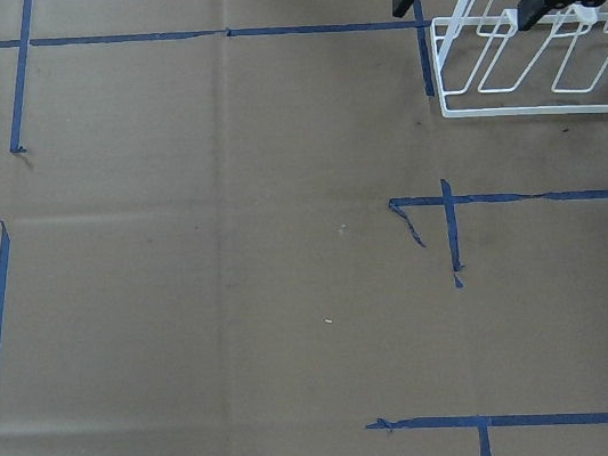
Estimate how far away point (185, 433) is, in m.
0.786
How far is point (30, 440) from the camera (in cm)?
79.3
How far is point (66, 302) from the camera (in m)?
0.850
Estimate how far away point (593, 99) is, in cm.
91.3
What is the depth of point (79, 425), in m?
0.796
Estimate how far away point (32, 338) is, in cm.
83.5
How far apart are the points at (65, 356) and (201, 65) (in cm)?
38.2
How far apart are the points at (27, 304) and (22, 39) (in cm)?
34.8
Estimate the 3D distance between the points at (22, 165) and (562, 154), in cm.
61.2
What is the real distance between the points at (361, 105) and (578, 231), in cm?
27.4
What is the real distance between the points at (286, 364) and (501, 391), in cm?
21.2
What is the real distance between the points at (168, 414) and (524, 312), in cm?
37.9
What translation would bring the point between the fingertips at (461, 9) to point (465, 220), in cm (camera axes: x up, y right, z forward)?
-15.0, 9.9, 29.5
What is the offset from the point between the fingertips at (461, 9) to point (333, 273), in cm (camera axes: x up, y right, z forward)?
-20.6, -4.7, 27.7
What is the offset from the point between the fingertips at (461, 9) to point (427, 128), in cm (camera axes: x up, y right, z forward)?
-4.4, 7.1, 34.3
